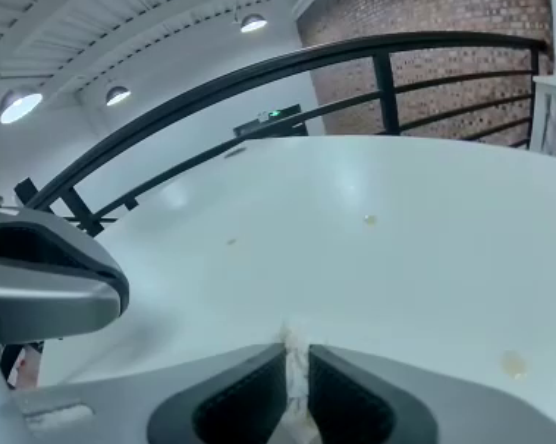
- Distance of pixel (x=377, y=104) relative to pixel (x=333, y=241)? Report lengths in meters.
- Estimated: 4.051 meters.
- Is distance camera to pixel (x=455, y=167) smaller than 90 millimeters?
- No.
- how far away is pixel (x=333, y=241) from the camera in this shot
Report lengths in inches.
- It's 7.1 inches away.
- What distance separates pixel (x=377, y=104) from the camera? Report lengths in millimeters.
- Pixel (x=377, y=104) sits about 3300 millimeters away.
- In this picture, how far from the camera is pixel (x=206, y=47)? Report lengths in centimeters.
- 432.0 centimeters or so.
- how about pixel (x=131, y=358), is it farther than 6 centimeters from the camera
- Yes.
